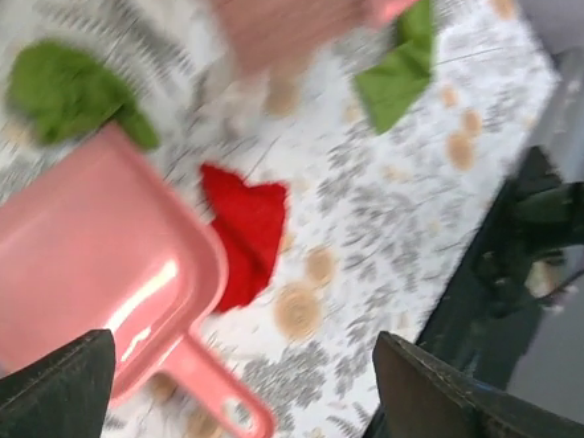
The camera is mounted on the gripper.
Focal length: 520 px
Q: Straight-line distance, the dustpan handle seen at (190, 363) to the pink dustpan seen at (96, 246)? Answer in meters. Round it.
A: Estimated: 0.09 meters.
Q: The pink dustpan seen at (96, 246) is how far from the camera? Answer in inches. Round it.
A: That's 12 inches.
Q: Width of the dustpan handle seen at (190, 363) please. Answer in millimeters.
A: About 25 millimeters, judging by the image.
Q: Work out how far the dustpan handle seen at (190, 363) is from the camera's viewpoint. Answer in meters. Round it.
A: Looks like 0.31 meters.
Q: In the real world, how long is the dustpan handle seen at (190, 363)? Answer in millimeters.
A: Best guess, 78 millimeters.
